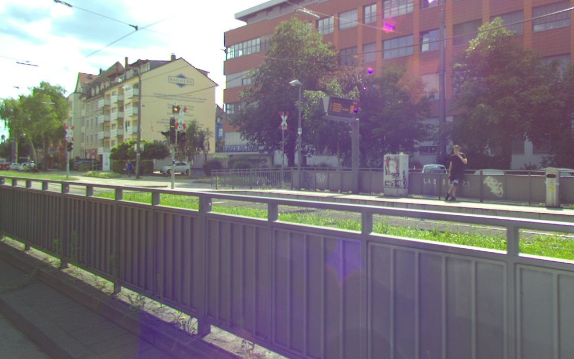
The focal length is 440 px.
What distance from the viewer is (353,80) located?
31.0 metres

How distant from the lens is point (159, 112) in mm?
70874

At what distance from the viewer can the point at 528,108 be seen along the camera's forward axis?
2118 cm

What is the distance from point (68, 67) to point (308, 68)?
19169mm

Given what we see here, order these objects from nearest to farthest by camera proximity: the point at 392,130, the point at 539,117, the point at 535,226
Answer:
the point at 535,226
the point at 539,117
the point at 392,130

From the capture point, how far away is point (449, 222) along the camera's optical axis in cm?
1091

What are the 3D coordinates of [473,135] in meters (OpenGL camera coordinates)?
(10.27, 2.31, -23.10)

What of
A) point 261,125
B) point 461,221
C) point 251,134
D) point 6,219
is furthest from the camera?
point 251,134

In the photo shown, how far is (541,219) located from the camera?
375 inches

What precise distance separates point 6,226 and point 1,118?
90.1 metres

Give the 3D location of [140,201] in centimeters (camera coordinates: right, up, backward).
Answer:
(-536, -75, -1696)

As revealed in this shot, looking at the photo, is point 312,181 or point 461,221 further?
point 312,181

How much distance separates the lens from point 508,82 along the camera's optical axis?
21.8 m

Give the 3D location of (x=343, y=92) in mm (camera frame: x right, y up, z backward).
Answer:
(3971, 5943, -30225)

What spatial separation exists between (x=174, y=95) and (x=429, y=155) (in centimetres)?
4547

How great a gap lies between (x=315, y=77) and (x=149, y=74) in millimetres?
42921

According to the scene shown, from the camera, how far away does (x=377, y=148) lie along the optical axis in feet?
99.6

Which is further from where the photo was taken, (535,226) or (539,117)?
(539,117)

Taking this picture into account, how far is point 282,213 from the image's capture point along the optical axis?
42.5 feet

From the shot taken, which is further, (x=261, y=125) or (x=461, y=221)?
(x=261, y=125)

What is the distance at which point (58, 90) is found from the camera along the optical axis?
80679mm

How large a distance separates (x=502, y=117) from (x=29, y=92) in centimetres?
7852

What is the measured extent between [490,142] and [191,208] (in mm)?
18930
